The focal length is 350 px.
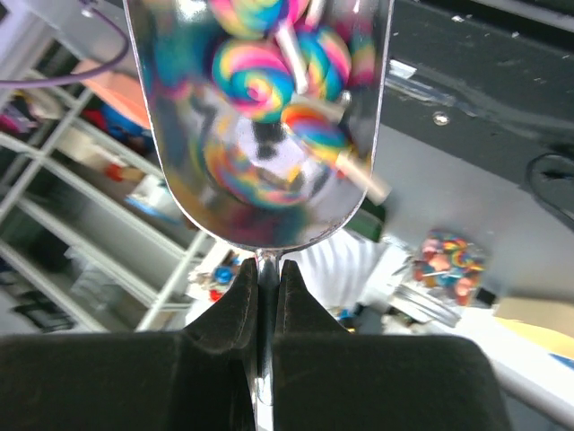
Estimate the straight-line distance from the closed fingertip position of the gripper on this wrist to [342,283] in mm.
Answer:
801

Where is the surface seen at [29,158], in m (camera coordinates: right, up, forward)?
(-1.670, 0.378, 2.233)

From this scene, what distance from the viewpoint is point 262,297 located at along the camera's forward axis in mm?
99

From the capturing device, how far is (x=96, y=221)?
2.292 m

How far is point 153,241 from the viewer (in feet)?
6.908

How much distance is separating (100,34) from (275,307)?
575mm

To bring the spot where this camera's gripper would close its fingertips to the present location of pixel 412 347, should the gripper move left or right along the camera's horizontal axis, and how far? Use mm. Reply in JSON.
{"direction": "right", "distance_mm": 18}

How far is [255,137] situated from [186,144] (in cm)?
2.4

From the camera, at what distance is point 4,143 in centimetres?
206.7

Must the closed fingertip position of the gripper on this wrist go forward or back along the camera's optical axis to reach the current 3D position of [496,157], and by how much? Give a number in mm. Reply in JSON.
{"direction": "forward", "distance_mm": 90}

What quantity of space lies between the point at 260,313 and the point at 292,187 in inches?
1.99

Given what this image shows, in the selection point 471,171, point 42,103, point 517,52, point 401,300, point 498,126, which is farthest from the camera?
point 42,103

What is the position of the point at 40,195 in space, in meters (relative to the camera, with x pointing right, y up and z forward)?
(-1.692, 0.150, 2.370)

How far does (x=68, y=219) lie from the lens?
7.660 feet

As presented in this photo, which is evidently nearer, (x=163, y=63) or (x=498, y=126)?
(x=163, y=63)

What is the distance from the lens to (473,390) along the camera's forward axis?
31 millimetres

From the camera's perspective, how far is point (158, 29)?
0.352 feet

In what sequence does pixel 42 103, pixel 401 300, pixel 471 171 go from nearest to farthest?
pixel 471 171 < pixel 401 300 < pixel 42 103

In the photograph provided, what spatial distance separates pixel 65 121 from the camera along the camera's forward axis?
224.4cm

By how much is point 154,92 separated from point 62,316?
259.9 centimetres

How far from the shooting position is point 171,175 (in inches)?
4.70

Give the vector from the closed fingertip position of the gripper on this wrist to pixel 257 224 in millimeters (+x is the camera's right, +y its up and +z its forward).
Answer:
(-5, 17, -29)

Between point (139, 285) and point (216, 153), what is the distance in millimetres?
2148

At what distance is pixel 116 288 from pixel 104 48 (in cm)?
192.2

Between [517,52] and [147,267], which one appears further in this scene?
[147,267]

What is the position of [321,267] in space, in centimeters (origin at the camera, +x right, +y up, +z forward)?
(8.4, -13.0, 92.1)

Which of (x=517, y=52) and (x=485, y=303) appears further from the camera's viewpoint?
(x=485, y=303)
